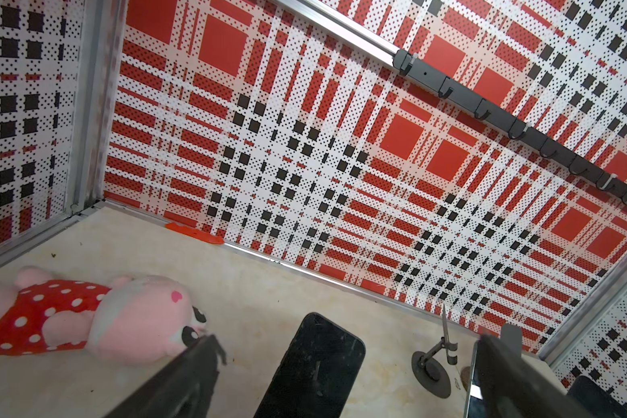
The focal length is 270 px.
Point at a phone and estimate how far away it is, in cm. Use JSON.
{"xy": [314, 375], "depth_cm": 26.2}
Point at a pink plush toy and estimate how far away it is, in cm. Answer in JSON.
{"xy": [122, 325], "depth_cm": 28.2}
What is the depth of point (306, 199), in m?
0.60
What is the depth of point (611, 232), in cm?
66.8
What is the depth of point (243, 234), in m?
0.63
